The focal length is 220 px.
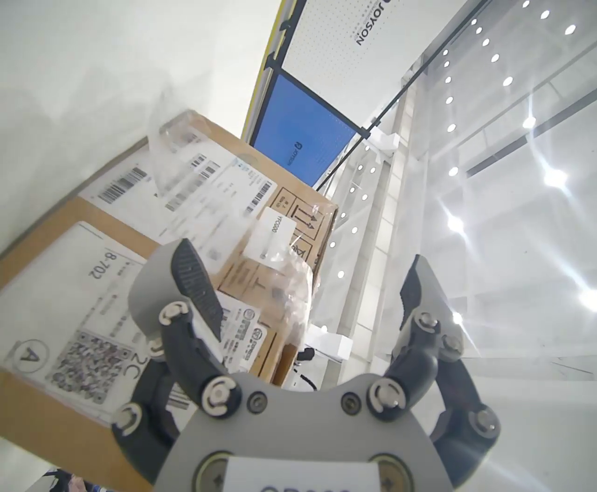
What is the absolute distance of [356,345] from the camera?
4720mm

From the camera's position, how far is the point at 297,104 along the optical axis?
7.694 ft

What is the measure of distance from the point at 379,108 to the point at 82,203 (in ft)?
8.380

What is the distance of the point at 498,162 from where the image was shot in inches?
152.53

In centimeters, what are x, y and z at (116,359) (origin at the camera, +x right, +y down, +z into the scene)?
(-9.4, 5.7, 10.7)

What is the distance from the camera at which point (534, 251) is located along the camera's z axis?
303.7 cm

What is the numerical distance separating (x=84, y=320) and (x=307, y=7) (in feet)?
8.317

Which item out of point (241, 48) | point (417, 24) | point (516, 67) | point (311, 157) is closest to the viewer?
point (241, 48)

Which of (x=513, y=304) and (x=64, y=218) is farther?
(x=513, y=304)

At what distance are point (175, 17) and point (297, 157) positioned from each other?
116.42 inches

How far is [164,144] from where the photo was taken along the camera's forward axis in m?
0.167

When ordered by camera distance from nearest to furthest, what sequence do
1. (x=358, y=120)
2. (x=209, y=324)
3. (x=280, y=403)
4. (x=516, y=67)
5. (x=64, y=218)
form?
(x=280, y=403) < (x=209, y=324) < (x=64, y=218) < (x=358, y=120) < (x=516, y=67)

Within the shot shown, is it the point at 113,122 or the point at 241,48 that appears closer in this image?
the point at 113,122

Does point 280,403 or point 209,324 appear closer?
point 280,403

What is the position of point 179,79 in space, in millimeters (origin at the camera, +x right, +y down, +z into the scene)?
(-94, -126, 160)

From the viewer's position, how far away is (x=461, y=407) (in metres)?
0.065

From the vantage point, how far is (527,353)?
2806 mm

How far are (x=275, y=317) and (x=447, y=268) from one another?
16.085 feet

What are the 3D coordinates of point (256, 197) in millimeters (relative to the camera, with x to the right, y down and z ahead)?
(-39, -41, 187)

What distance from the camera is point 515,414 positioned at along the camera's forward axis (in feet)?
8.694

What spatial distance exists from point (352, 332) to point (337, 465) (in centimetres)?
516.1

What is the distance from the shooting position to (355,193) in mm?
6207

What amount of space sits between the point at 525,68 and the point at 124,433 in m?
6.544
